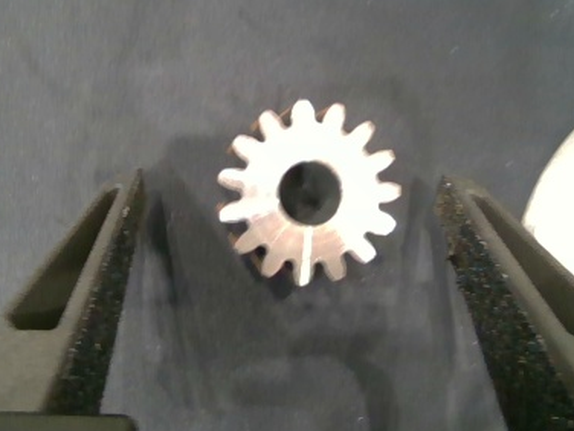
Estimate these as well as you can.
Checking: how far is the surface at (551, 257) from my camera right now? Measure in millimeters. 99 mm.
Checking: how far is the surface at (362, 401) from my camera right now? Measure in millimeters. 149 mm.
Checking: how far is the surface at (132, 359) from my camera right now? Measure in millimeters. 136 mm.
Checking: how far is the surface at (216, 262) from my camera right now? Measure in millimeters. 138 mm.
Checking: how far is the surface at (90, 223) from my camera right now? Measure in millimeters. 101 mm.
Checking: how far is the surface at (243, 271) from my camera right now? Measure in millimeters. 140 mm.
